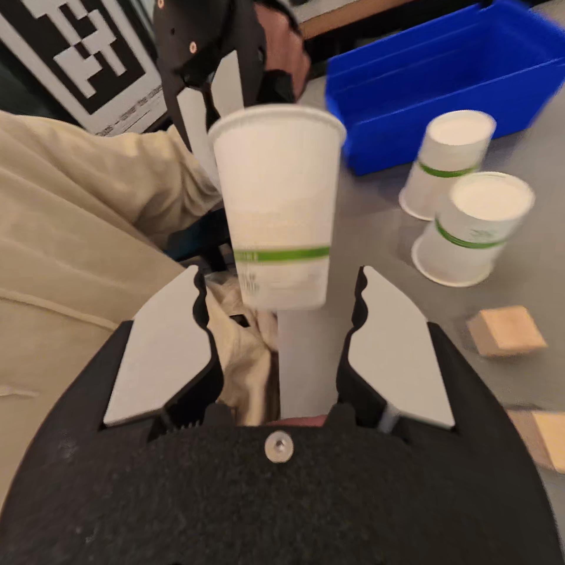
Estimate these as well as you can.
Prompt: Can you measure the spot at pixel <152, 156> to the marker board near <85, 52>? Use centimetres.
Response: 23.2 centimetres

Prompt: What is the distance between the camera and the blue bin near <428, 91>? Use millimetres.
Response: 475 millimetres

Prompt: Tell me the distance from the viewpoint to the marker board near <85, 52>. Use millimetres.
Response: 401 millimetres

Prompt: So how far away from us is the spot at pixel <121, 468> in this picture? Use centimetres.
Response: 4.6 centimetres

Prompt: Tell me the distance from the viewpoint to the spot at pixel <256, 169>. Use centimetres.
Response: 12.8 centimetres

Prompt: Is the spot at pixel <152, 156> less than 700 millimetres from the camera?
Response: yes

